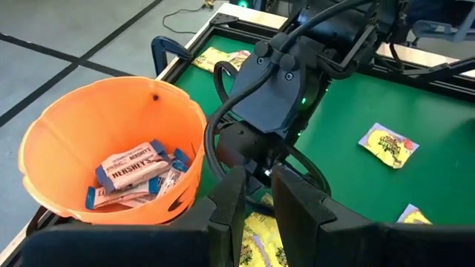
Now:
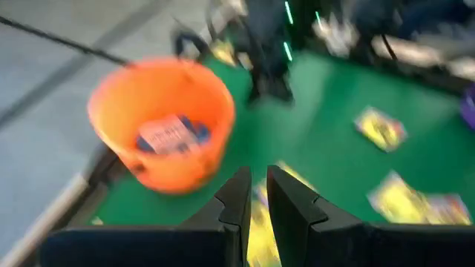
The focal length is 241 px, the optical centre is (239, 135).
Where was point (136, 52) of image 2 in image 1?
[126, 61]
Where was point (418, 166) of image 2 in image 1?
[437, 189]
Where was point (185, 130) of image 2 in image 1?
[156, 157]
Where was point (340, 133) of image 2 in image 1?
[342, 151]
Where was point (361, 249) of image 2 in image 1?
on the gripper
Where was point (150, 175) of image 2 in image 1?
hidden
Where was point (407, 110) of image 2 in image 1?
[417, 121]
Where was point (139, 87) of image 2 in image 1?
[94, 109]
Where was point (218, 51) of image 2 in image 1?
[201, 59]
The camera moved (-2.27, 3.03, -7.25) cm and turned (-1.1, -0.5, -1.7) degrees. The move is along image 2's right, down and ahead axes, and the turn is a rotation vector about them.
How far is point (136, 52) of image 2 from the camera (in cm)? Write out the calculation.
In image 1: (126, 61)
Lens distortion: small
Corrected for the turn = (126, 61) rotated by (1.1, 0.5, 1.7) degrees = (130, 53)
Parallax in x = 130 - 136 = -6 px, too small to triangulate
Depth ≈ 203.2 cm
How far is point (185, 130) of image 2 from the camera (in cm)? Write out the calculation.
In image 1: (156, 157)
Lens distortion: small
Corrected for the turn = (156, 157) rotated by (1.1, 0.5, 1.7) degrees = (158, 150)
Parallax in x = 158 - 185 = -27 px
Pixels from centre = 158 - 239 = -81 px
Depth = (focal length * move right - pixels from centre * move ahead) / parallax = (241 * (-2.27) - (-81) * (-7.25)) / (-27) = (-547.07 - 587.25) / (-27) = -1134.32 / (-27) = 42.0 cm
